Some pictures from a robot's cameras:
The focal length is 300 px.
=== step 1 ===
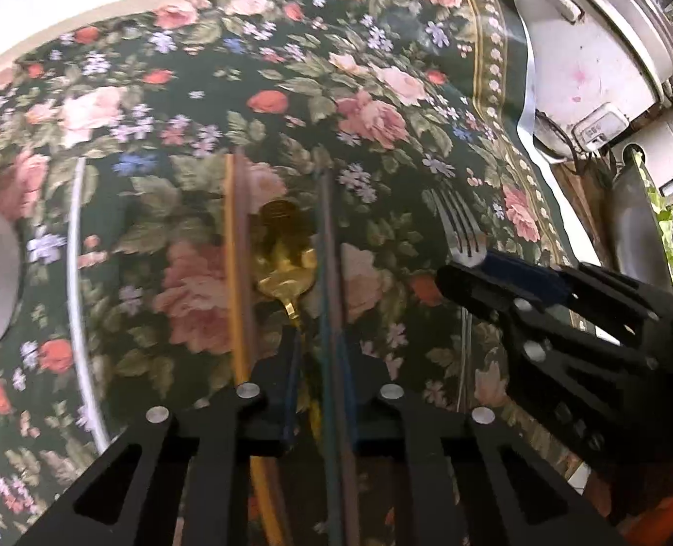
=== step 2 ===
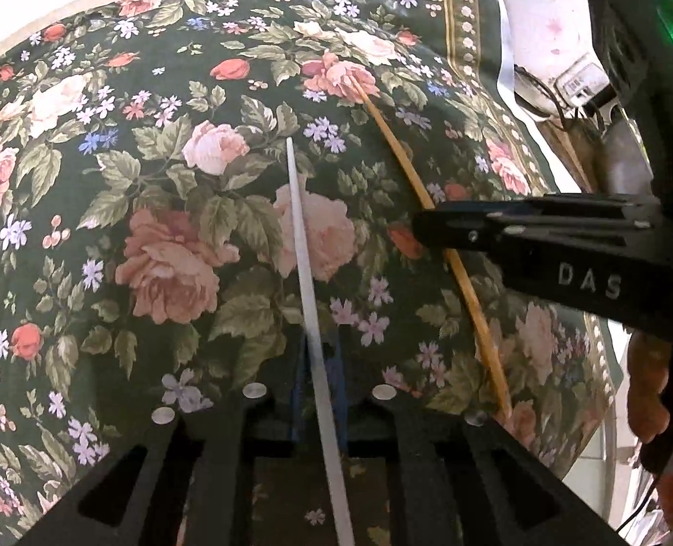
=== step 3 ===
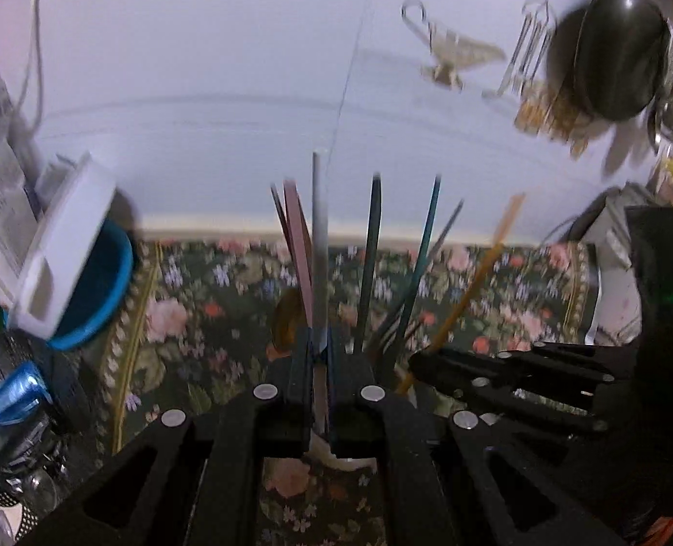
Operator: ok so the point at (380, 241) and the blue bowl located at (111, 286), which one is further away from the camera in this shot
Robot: The point at (380, 241)
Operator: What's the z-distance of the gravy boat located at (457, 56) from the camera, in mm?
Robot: 226 mm
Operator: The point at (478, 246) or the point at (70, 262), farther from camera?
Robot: The point at (478, 246)
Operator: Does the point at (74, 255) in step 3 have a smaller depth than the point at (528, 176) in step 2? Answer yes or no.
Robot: Yes
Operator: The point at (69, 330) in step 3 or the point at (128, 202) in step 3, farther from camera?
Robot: The point at (128, 202) in step 3
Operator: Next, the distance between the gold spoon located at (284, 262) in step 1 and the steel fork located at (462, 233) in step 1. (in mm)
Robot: 92 mm
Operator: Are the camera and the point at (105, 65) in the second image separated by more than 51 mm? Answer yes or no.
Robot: Yes
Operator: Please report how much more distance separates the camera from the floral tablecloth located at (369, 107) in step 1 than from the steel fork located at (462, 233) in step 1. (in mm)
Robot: 61 mm
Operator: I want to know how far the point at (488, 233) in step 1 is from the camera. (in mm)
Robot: 201 mm
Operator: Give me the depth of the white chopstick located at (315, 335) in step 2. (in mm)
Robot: 123 mm
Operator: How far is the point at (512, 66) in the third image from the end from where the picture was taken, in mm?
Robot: 217 mm
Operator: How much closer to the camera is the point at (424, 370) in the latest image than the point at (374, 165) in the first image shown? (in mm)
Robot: 32 mm
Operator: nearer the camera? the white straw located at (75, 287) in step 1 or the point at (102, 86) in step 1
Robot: The white straw located at (75, 287) in step 1
